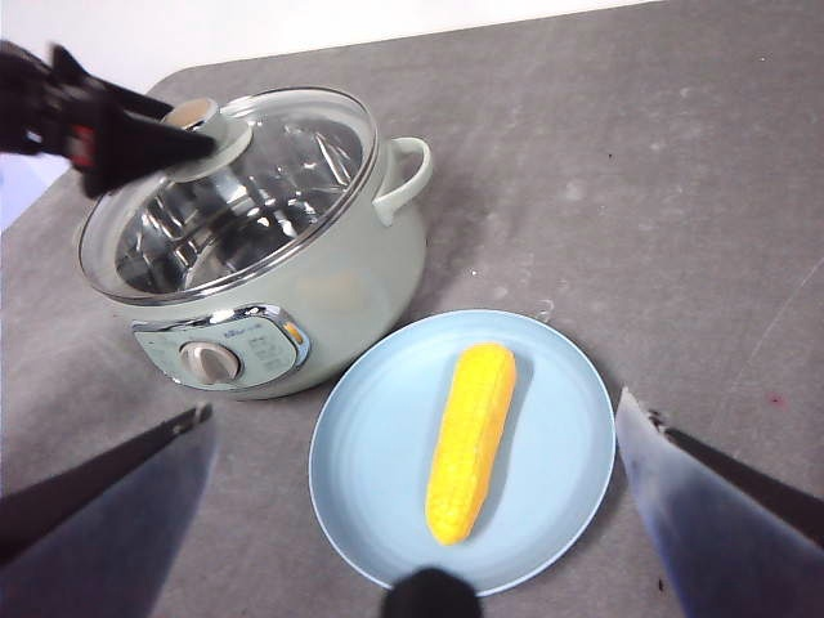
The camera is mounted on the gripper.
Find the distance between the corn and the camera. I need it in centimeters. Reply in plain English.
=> Somewhere near 36.6 centimetres.
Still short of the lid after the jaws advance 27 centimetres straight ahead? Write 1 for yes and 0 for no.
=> 1
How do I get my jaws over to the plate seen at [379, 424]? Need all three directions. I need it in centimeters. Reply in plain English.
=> 3.0 centimetres left, 15.7 centimetres down and 24.3 centimetres forward, gripper frame.
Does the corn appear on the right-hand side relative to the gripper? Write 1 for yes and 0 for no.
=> 1
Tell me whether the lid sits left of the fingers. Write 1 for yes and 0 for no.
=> 1
